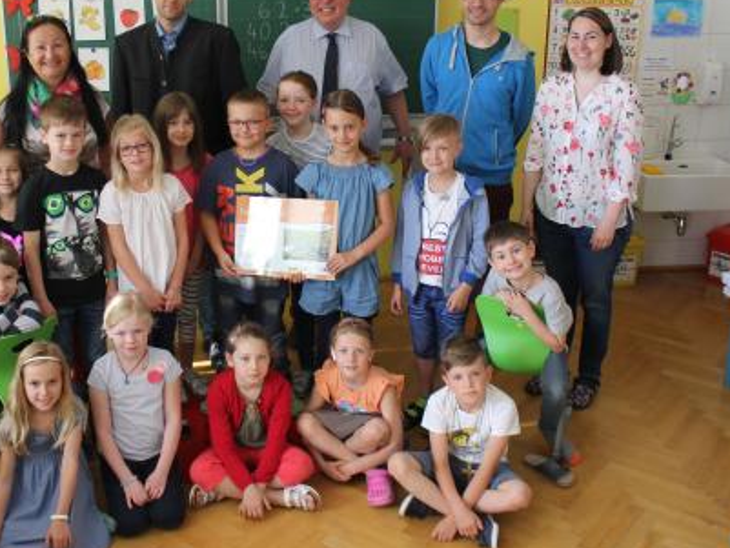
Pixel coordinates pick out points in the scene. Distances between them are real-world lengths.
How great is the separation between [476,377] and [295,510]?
824mm

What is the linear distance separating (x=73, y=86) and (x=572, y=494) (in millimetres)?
2473

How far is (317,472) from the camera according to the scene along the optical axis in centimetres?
366

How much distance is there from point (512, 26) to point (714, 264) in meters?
1.89

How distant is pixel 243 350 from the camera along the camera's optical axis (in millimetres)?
3380

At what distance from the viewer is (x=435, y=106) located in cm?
422

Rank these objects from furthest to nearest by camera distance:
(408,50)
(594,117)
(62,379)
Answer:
1. (408,50)
2. (594,117)
3. (62,379)

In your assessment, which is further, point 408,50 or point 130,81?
point 408,50

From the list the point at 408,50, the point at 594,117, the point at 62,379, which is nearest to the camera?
the point at 62,379

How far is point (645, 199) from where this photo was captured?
5385 mm

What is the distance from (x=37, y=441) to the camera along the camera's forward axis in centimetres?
314

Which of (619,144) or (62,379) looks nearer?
(62,379)

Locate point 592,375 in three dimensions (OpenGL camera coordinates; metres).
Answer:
(1.01, -0.45, -4.28)

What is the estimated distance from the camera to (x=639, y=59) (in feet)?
18.0

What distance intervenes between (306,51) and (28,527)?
2274 mm

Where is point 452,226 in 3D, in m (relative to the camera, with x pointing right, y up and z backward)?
(0.34, 0.19, -3.72)

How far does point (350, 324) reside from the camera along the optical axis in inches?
139

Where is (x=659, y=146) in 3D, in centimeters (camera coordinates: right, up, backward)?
(173, 75, -568)

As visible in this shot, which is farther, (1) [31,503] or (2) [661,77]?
(2) [661,77]

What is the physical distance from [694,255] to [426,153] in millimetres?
2932

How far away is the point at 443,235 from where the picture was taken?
3.75 meters

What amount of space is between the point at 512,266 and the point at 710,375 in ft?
5.19

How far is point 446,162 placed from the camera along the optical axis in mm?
3670
